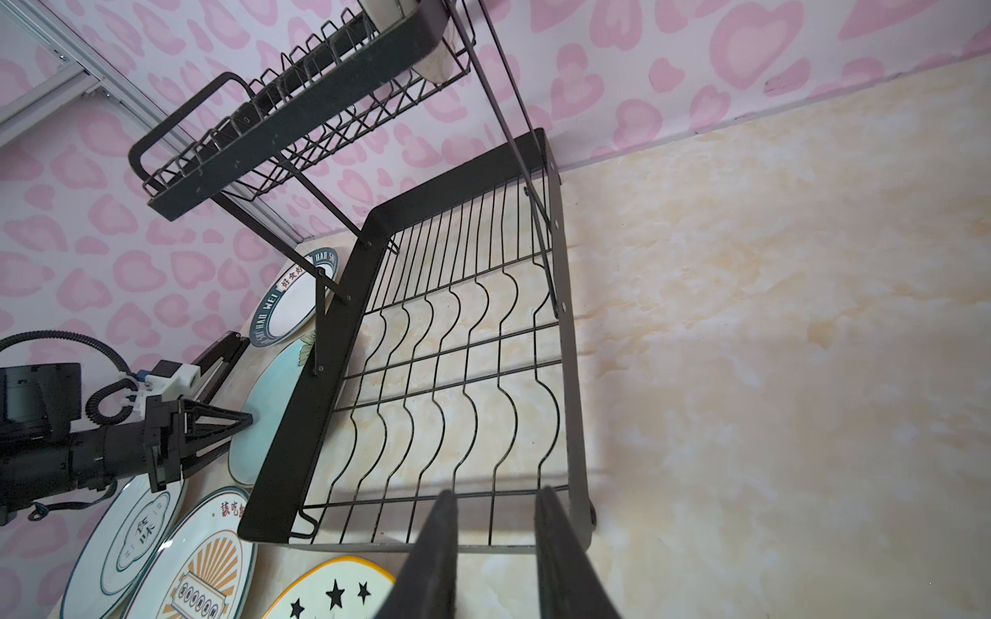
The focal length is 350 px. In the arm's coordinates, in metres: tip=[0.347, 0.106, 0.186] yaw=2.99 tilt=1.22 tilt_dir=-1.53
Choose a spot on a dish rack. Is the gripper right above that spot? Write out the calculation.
Dish rack: pixel (435, 398)
Where the gripper would land: (623, 572)
Offset right in the image ≈ -0.153 m
Offset up in the image ≈ 0.145 m
Image right, in the arm's axes = (cos(yaw), sin(yaw)) = (cos(2.99), sin(2.99)) = (-0.989, 0.151)
Image up, in the arm's axes = (-sin(yaw), cos(yaw)) = (-0.151, -0.989)
Move = offset right × image right + offset up × image up = -0.153 × (-0.989, 0.151) + 0.145 × (-0.151, -0.989) = (0.129, -0.167) m
Target = tip + move = (0.347, 0.106) + (0.129, -0.167) = (0.476, -0.061) m
Length of the move = √(0.129² + (-0.167)²) = 0.211 m
Lined up (within 0.02 m)? 0.211 ≥ 0.02, so no
